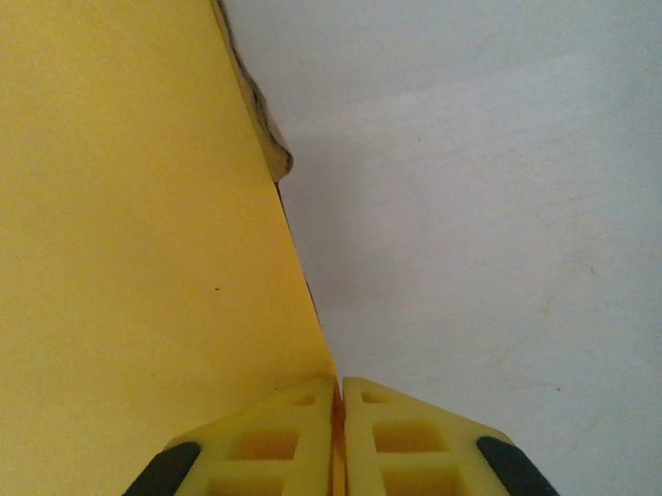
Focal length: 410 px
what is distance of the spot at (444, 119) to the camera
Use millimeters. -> ~109 mm
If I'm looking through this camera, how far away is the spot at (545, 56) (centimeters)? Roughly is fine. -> ~11 cm
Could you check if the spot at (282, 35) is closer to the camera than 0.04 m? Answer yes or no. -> no
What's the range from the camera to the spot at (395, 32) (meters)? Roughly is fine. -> ~0.10 m
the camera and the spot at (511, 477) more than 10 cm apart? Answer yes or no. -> no
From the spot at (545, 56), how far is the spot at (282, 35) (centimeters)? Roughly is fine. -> ~7 cm
